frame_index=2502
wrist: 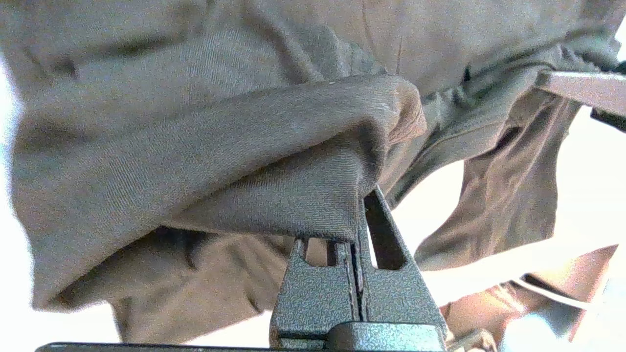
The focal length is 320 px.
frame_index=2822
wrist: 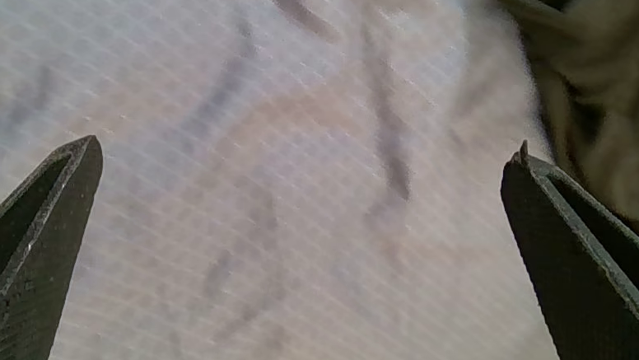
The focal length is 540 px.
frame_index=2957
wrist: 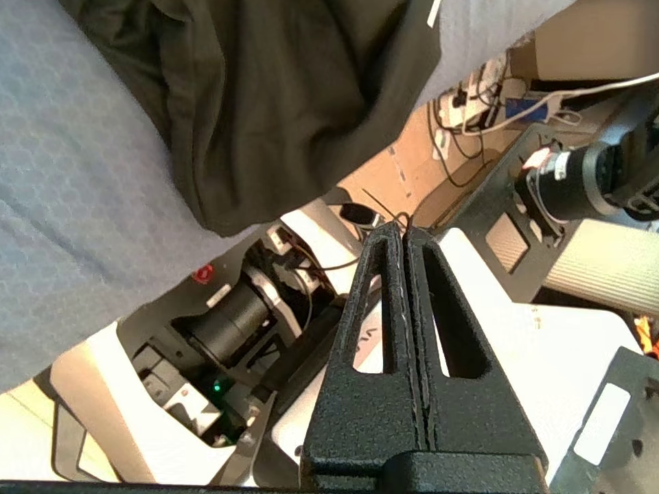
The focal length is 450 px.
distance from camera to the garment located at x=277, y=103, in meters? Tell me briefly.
The garment located at x=277, y=103 sits 0.24m from the camera.
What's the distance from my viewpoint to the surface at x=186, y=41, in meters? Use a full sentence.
From the viewpoint of this photo, the surface at x=186, y=41 is 0.20m away.
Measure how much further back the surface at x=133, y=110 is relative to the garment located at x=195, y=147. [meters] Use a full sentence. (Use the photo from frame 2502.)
From the viewpoint, the surface at x=133, y=110 is farther than the garment located at x=195, y=147 by approximately 0.02m.
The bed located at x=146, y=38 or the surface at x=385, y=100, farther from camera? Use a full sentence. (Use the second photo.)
Checking the bed located at x=146, y=38 against the surface at x=385, y=100, the farther from the camera turns out to be the surface at x=385, y=100.
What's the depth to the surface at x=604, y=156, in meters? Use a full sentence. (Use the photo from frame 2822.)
The distance between the lens and the surface at x=604, y=156 is 0.30m.
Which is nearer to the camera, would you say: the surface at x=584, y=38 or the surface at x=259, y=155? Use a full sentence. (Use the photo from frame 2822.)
In the comparison between the surface at x=584, y=38 and the surface at x=259, y=155, the closer to the camera is the surface at x=259, y=155.
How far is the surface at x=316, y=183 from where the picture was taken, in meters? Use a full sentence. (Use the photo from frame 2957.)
Relative to the camera, the surface at x=316, y=183 sits at a depth of 0.27m.
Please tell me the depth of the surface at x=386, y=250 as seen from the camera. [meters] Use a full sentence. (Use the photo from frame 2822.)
Relative to the camera, the surface at x=386, y=250 sits at a depth of 0.26m.
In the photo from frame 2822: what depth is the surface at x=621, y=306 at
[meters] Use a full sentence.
In camera coordinates, the surface at x=621, y=306 has a depth of 0.09m.
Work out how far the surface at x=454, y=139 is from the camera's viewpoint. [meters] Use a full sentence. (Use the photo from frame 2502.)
The surface at x=454, y=139 has a depth from the camera of 0.24m.
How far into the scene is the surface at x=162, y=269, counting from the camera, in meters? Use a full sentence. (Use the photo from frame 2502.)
Looking through the camera, the surface at x=162, y=269 is about 0.17m away.
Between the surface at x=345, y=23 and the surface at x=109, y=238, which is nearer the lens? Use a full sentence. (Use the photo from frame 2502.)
Between the surface at x=345, y=23 and the surface at x=109, y=238, the nearer to the camera turns out to be the surface at x=109, y=238.
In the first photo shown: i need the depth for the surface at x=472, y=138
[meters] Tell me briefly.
The surface at x=472, y=138 lies at roughly 0.24m from the camera.
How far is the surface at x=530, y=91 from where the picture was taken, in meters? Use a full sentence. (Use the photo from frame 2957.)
The distance between the lens and the surface at x=530, y=91 is 1.22m.
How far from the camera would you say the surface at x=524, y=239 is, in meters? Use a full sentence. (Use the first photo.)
The range from the camera to the surface at x=524, y=239 is 0.37m.
